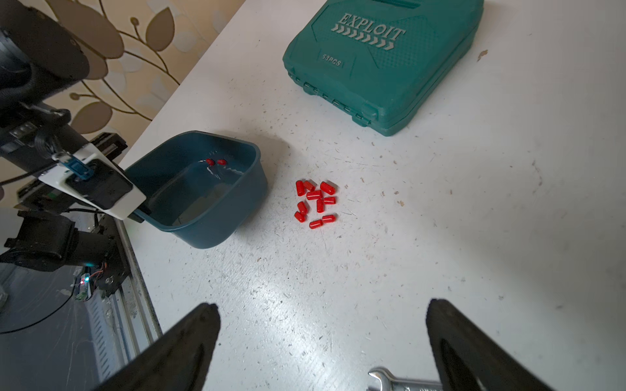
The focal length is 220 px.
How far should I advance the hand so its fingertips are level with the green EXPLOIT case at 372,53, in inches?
Something like 11.1 inches.
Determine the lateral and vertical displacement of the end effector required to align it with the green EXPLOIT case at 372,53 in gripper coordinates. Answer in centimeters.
It's 7.2 centimeters to the right and 11.2 centimeters up.
